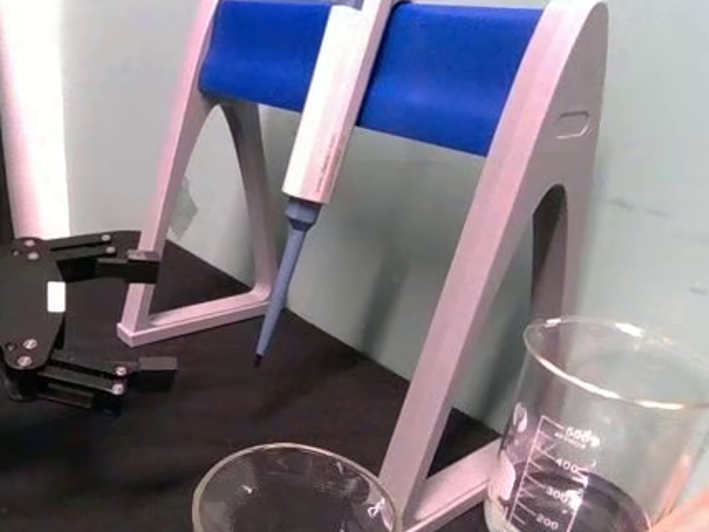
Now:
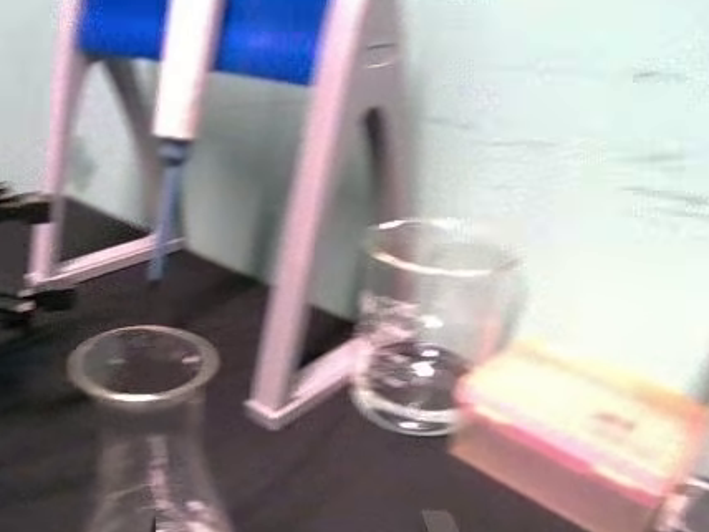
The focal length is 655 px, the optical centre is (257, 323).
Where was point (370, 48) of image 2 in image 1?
[560, 116]
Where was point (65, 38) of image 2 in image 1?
[185, 79]
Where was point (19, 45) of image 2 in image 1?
[133, 80]
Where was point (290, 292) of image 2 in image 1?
[429, 391]
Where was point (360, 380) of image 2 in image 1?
[499, 506]
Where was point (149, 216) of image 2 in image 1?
[250, 268]
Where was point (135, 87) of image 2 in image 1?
[249, 128]
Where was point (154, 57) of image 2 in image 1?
[289, 107]
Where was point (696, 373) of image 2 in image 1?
out of view
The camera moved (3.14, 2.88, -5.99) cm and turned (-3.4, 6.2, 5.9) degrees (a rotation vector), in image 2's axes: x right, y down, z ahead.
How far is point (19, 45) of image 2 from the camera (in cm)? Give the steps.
Same point in image 1: (133, 80)
Lens distortion: small
With the camera's turn undone = (133, 80) rotated by (3.4, -6.2, -5.9) degrees = (26, 45)
Parallax in x = 26 - 19 = 7 px, too small to triangulate
Depth ≈ 81.2 cm
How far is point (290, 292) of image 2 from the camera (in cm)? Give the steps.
Same point in image 1: (429, 391)
Lens distortion: small
With the camera's turn undone = (429, 391) rotated by (3.4, -6.2, -5.9) degrees = (359, 337)
Parallax in x = 359 - 290 = 69 px
Pixels from centre = 359 - 257 = 102 px
Depth = (focal length * move right - pixels from centre * move ahead) / parallax = (655 * 3.14 - 102 * (-5.99)) / 69 = (2056.7 - (-610.98)) / 69 = 2667.68 / 69 = 38.7 cm
